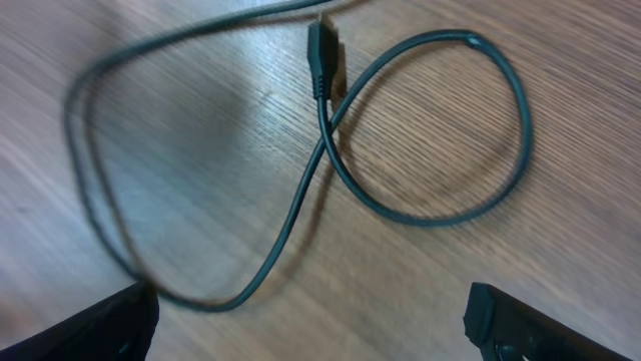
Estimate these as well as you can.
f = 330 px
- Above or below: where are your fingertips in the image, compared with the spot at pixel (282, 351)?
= above
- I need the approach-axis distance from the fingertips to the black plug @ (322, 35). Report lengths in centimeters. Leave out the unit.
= 12.7
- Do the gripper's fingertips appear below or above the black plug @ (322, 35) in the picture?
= below
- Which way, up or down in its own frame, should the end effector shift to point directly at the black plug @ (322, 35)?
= up
